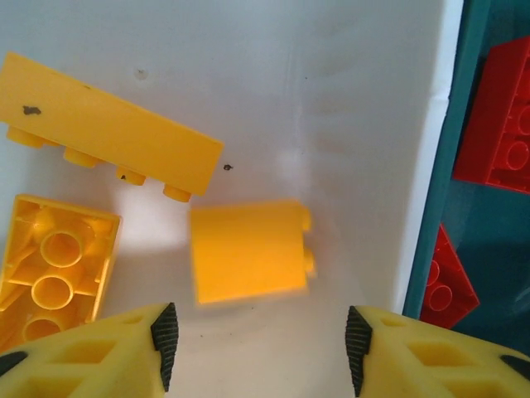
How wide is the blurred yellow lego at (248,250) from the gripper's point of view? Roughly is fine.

Somewhere near 4 cm.

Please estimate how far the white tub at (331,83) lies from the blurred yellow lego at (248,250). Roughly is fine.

approx 7 cm

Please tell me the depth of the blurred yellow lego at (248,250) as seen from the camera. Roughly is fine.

Roughly 11 cm.

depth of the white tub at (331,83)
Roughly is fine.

I'd say 13 cm.

